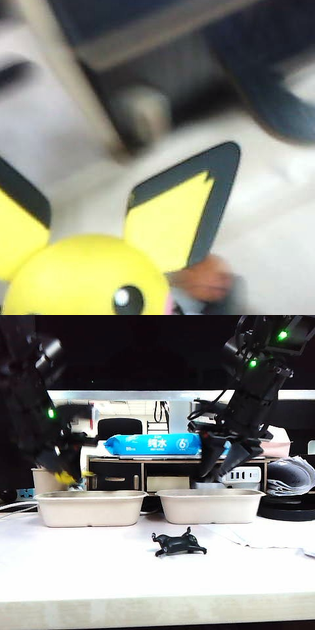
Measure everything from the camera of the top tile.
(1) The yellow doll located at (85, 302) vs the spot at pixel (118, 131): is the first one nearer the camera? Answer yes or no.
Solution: Yes
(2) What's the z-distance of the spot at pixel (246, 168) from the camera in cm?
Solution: 17.3 cm
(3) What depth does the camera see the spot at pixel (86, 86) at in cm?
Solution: 10.3 cm
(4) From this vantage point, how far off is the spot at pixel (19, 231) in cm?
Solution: 9.5 cm
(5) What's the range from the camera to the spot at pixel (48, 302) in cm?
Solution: 8.0 cm
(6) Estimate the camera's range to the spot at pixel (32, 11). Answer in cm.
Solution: 8.3 cm
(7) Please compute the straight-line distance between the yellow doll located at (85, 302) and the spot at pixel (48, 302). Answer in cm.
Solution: 0.6 cm
